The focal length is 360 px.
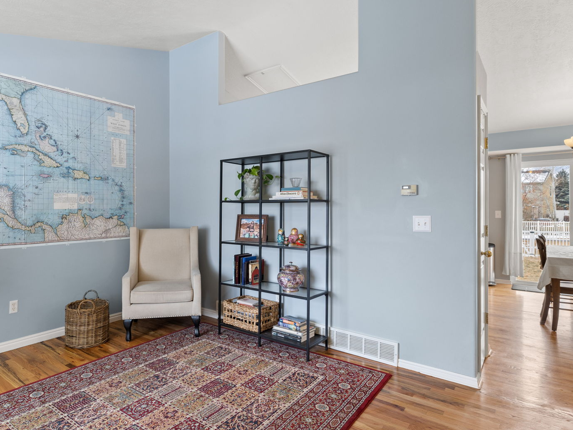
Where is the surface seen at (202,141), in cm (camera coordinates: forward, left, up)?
(385, 93, 80)

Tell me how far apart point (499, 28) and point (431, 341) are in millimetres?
2709

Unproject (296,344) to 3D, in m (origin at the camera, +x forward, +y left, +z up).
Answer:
(2.95, -0.06, -1.03)

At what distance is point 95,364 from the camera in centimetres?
255

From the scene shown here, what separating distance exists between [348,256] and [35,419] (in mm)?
2380

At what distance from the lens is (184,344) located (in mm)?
3029

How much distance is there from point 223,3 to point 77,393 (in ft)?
10.5

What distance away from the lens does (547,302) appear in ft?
13.9

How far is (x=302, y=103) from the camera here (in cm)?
325

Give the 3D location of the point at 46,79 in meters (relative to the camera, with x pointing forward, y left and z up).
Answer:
(2.93, 2.13, 1.20)

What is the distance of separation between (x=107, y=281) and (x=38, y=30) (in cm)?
234

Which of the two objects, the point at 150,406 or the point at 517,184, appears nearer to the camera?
the point at 150,406

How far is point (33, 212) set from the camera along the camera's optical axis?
9.36 feet

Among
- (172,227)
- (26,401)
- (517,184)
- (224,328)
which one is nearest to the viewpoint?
(26,401)

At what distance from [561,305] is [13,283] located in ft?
20.1

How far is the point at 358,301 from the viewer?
9.94ft

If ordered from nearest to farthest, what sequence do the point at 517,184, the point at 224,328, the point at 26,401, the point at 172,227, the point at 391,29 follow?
the point at 26,401 < the point at 391,29 < the point at 224,328 < the point at 172,227 < the point at 517,184

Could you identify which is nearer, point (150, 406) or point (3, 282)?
point (150, 406)

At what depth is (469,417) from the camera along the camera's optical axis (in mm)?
2221

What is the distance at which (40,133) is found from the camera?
9.52 ft

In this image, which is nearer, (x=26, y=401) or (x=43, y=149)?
(x=26, y=401)

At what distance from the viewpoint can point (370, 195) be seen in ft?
9.72

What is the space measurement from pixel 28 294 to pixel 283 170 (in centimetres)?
250
